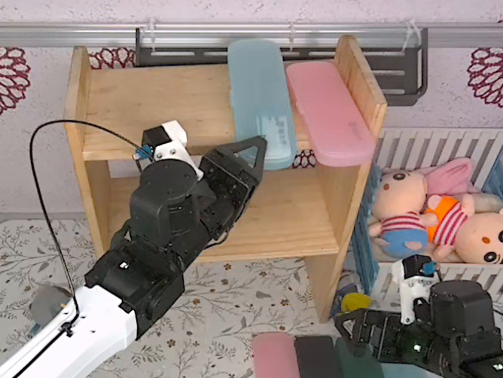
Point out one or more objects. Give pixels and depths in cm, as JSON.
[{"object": "pink rabbit plush doll", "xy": [400, 228], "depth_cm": 105.9}, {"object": "cartoon boy plush doll", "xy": [455, 230], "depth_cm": 105.5}]
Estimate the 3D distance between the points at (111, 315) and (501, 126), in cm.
96.3
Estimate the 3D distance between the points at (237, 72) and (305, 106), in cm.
12.3
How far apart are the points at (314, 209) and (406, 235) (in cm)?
22.2
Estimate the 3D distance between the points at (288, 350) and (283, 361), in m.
0.023
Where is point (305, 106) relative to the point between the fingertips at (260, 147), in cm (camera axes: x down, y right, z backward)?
-6.6, 6.4, -5.0
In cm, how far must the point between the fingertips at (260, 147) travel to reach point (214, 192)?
11.8
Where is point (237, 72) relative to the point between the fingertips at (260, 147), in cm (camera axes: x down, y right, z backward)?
-13.1, -2.4, -10.4
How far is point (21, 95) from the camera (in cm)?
105.7
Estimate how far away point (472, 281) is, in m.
0.654
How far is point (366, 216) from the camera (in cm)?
109.9
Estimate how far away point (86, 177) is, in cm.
74.6
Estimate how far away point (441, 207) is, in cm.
107.1
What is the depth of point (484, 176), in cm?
118.7
